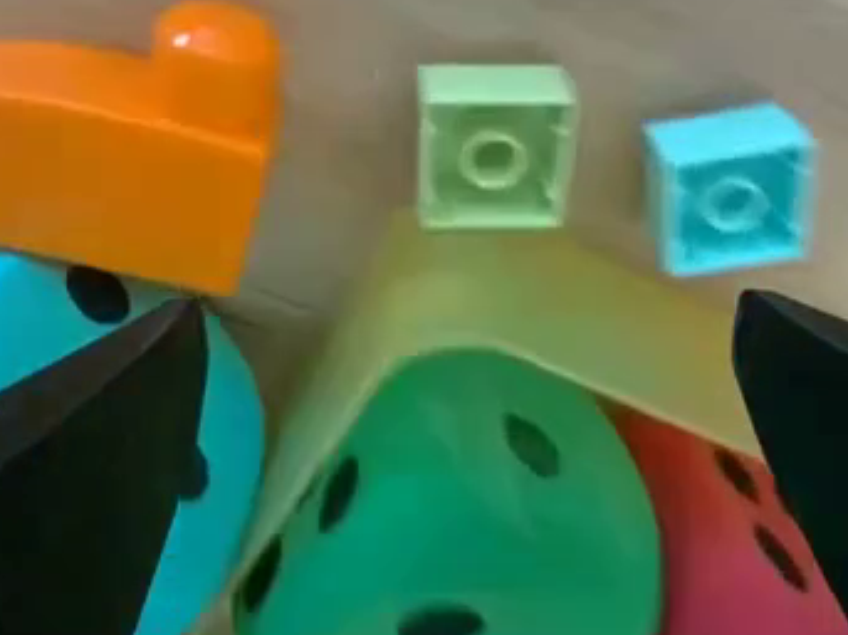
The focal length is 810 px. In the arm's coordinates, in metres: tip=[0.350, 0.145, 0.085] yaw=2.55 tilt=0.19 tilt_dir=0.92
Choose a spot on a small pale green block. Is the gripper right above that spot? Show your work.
Small pale green block: at (498, 109)
Going straight down, the gripper lands at: (469, 114)
Offset right in the picture ~ 0.006 m
Offset up in the picture ~ 0.000 m
Picture right, in the arm's axes = (cos(yaw), sin(yaw)) = (cos(2.55), sin(2.55)) = (-0.830, 0.558)
Picture up, in the arm's axes = (-sin(yaw), cos(yaw)) = (-0.558, -0.830)
Move = offset right * picture right + offset up * picture up = 0.006 * (-0.830, 0.558) + 0.000 * (-0.558, -0.830) = (-0.005, 0.003) m
New position = tip + move = (0.350, 0.145) + (-0.005, 0.003) = (0.345, 0.148) m
Length of the move = sqrt((-0.005)**2 + 0.003**2) = 0.006 m
Lined up (within 0.02 m)? 0.006 < 0.02, so yes
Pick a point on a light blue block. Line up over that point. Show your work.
Light blue block: at (728, 156)
Going straight down, the gripper lands at: (469, 114)
Offset right in the picture ~ 0.057 m
Offset up in the picture ~ -0.010 m
Picture right, in the arm's axes = (cos(yaw), sin(yaw)) = (cos(2.55), sin(2.55)) = (-0.830, 0.558)
Picture up, in the arm's axes = (-sin(yaw), cos(yaw)) = (-0.558, -0.830)
Move = offset right * picture right + offset up * picture up = 0.057 * (-0.830, 0.558) + (-0.010) * (-0.558, -0.830) = (-0.042, 0.040) m
New position = tip + move = (0.350, 0.145) + (-0.042, 0.040) = (0.308, 0.185) m
Length of the move = sqrt((-0.042)**2 + 0.040**2) = 0.058 m
Already lined up (within 0.02 m)? 0.058 >= 0.02, so no
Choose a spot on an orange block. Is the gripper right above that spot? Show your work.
Orange block: at (67, 154)
Going straight down, the gripper lands at: (469, 114)
Offset right in the picture ~ -0.080 m
Offset up in the picture ~ -0.002 m
Picture right, in the arm's axes = (cos(yaw), sin(yaw)) = (cos(2.55), sin(2.55)) = (-0.830, 0.558)
Picture up, in the arm's axes = (-sin(yaw), cos(yaw)) = (-0.558, -0.830)
Move = offset right * picture right + offset up * picture up = -0.080 * (-0.830, 0.558) + (-0.002) * (-0.558, -0.830) = (0.068, -0.043) m
New position = tip + move = (0.350, 0.145) + (0.068, -0.043) = (0.418, 0.102) m
Length of the move = sqrt(0.068**2 + (-0.043)**2) = 0.080 m
Lined up (within 0.02 m)? 0.080 >= 0.02, so no
